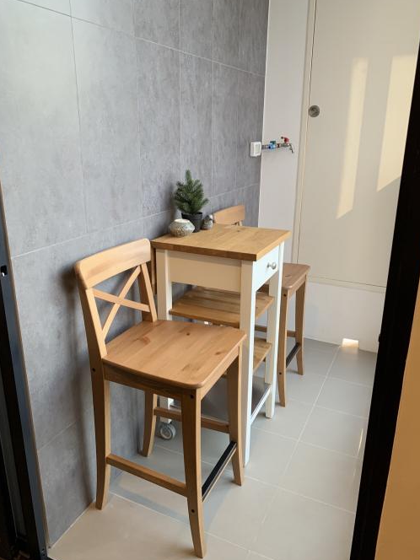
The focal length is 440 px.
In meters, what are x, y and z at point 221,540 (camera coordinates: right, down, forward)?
(0.04, 0.89, 1.52)

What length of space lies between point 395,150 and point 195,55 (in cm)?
124

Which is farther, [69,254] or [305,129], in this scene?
[305,129]

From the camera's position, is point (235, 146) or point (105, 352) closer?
point (105, 352)

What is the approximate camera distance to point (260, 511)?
1.64 meters

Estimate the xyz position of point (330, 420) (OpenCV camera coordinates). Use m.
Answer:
(0.58, 0.68, 2.16)

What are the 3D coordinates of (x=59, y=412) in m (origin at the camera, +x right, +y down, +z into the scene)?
(-0.49, 0.43, 1.45)

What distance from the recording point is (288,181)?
2.79 metres

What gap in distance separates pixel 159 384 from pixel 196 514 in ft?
1.47

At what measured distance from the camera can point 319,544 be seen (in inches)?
59.6

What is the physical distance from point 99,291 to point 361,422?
1.44 meters

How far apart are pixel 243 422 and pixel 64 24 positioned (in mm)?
1535

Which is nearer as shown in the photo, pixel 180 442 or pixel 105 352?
pixel 105 352

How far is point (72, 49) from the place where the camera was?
129cm

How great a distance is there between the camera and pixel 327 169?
2648 millimetres

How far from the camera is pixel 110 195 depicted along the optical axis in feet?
5.04

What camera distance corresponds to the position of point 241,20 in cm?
230

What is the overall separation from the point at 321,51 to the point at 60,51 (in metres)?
1.75

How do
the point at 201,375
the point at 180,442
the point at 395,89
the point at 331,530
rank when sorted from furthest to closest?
the point at 395,89, the point at 180,442, the point at 331,530, the point at 201,375

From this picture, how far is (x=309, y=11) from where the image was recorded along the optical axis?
247cm

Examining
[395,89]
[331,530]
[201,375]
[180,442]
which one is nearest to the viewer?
[201,375]

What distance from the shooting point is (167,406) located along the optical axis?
6.37ft

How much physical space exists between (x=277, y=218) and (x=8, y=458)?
2.08 m
